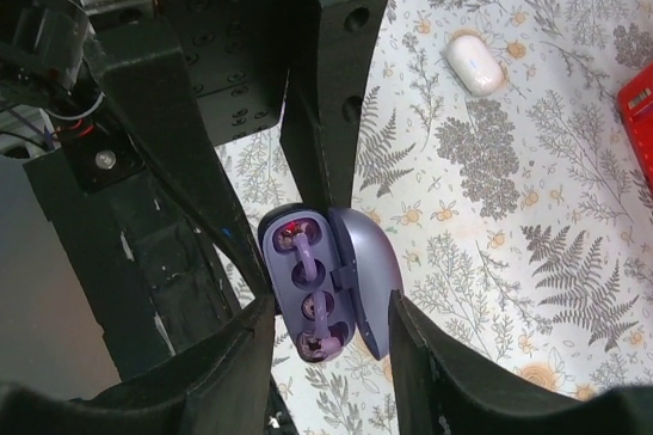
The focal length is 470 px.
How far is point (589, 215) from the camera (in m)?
0.50
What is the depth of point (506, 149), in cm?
50.0
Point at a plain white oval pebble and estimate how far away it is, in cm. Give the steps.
Location: (476, 62)
Endpoints: (453, 36), (492, 91)
Span in the image = sqrt((492 - 453)^2 + (91 - 36)^2) = 67 px
Real span ≈ 7.2 cm
Distance = focal length * real span / span in the image = 470 * 7.2 / 67 = 50.5 cm
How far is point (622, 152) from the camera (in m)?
0.51
